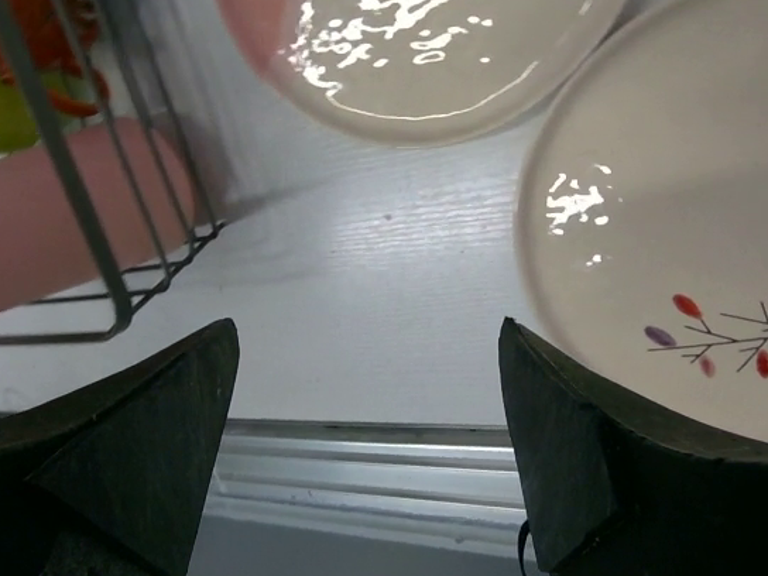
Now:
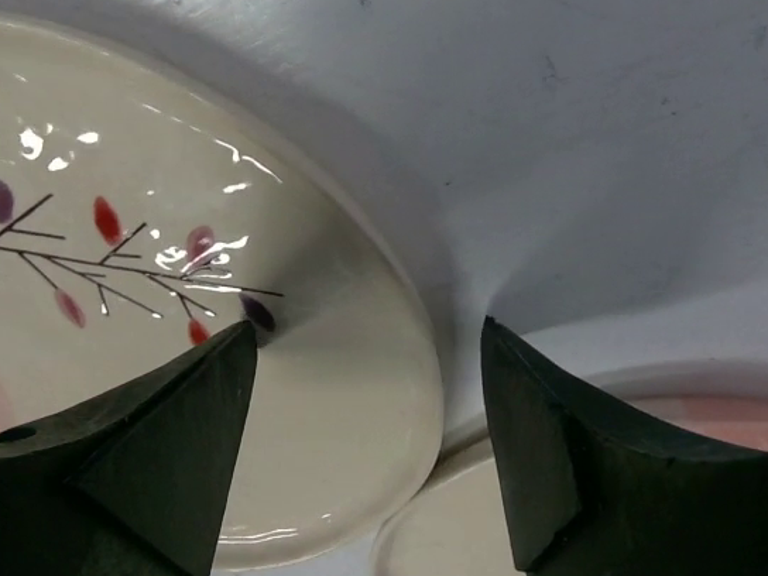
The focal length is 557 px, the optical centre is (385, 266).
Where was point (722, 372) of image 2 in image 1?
out of view
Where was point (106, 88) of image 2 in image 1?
out of view
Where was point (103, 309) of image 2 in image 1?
out of view
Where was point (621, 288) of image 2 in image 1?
out of view
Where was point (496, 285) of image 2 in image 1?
out of view
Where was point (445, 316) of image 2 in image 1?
out of view
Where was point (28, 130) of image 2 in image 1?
out of view
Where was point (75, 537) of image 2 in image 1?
on the gripper
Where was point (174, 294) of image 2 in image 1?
out of view
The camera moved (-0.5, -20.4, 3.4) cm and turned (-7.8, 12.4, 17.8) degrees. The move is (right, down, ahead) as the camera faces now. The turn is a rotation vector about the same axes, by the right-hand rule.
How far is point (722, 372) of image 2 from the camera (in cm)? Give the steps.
Same point in image 1: out of view, so can't triangulate
Depth: about 15.2 cm
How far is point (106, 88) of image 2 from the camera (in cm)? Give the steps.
Same point in image 1: out of view, so can't triangulate
Depth: about 11.7 cm
